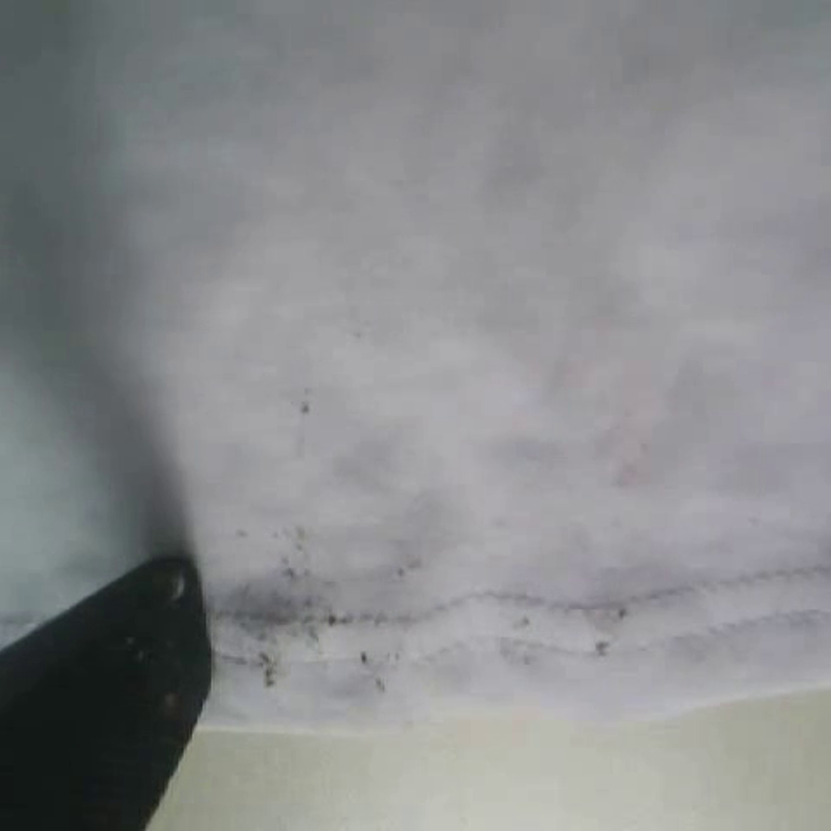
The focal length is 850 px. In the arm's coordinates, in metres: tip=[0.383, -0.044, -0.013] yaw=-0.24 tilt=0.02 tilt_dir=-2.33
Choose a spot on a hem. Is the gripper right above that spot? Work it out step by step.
Hem: pixel (541, 625)
Going straight down, the gripper lands at: (549, 625)
Offset right in the image ≈ -0.001 m
Offset up in the image ≈ -0.001 m
Image right, in the arm's axes = (cos(yaw), sin(yaw)) = (cos(-0.24), sin(-0.24)) = (0.971, -0.238)
Image up, in the arm's axes = (-sin(yaw), cos(yaw)) = (0.238, 0.971)
Move = offset right × image right + offset up × image up = -0.001 × (0.971, -0.238) + (-0.001) × (0.238, 0.971) = (-0.001, -0.001) m
Goal = tip + move = (0.383, -0.044) + (-0.001, -0.001) = (0.382, -0.045) m
Length of the move = √((-0.001)² + (-0.001)²) = 0.001 m
Lined up (within 0.02 m)? 0.001 < 0.02, so yes
